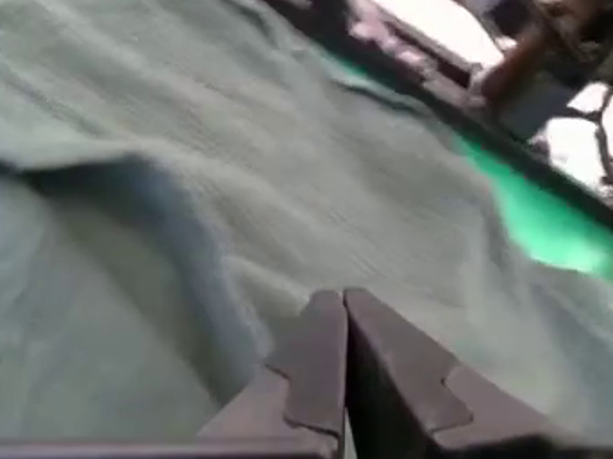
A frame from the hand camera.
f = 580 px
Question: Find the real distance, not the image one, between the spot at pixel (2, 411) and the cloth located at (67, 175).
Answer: about 2.8 inches

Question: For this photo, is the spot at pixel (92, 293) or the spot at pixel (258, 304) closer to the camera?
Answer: the spot at pixel (92, 293)

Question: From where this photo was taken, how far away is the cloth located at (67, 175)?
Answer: about 7.0 inches

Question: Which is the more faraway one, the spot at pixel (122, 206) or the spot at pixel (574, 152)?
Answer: the spot at pixel (574, 152)

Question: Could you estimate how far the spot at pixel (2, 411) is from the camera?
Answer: about 5.9 inches

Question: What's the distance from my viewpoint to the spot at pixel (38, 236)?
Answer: about 6.7 inches

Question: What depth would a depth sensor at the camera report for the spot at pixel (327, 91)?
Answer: about 13.5 inches

